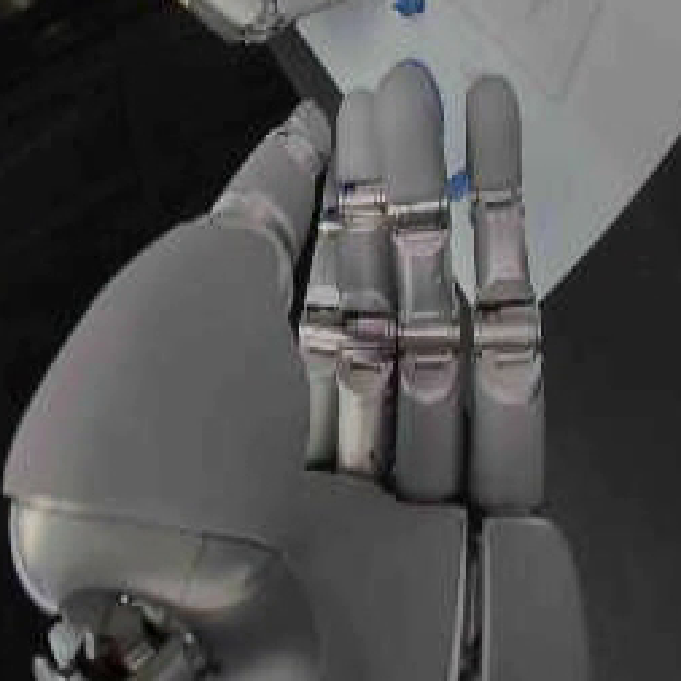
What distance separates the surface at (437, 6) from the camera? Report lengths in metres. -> 0.196 m.
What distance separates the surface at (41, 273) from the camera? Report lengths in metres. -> 0.730 m.
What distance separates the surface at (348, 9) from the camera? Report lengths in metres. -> 0.274 m.
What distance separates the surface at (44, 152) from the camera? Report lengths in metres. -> 0.779 m.
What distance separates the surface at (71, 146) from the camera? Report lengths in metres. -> 0.787 m.
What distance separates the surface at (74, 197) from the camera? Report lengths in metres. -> 0.769 m.
